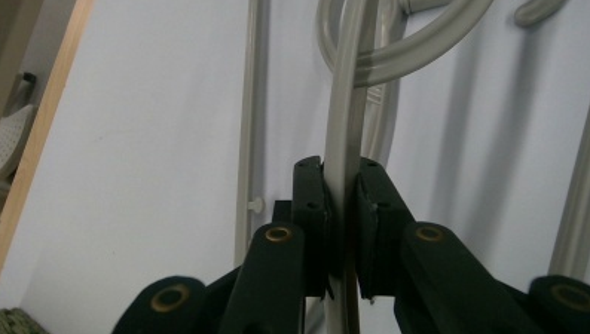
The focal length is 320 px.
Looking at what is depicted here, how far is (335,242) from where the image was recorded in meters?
0.087

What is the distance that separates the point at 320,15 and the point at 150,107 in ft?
0.542

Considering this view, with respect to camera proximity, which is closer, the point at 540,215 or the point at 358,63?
the point at 358,63

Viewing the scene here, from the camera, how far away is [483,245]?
0.473 feet

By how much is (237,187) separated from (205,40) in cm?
13.0

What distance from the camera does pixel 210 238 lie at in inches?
8.62

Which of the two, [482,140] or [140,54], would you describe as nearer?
[482,140]

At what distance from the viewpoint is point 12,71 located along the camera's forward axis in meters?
1.125

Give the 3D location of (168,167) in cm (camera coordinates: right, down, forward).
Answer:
(-9.9, 0.0, 25.2)

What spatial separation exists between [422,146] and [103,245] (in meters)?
0.261

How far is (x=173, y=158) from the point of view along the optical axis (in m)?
0.252

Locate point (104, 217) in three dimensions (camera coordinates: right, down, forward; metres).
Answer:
(-0.163, 0.043, 0.277)

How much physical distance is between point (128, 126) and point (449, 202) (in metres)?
0.265

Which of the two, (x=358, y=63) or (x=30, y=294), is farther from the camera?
(x=30, y=294)

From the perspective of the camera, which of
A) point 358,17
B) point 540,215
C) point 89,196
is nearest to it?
point 358,17

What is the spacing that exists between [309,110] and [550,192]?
12.9 cm

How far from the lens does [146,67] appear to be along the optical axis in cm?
29.3

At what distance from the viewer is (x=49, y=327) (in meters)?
0.280

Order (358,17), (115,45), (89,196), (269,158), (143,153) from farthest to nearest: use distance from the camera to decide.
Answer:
1. (115,45)
2. (89,196)
3. (143,153)
4. (269,158)
5. (358,17)

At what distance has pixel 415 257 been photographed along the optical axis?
0.208ft

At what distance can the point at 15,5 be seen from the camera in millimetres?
1103

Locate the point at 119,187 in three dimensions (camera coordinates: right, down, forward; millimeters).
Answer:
(-149, 18, 275)

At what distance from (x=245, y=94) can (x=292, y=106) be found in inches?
1.52
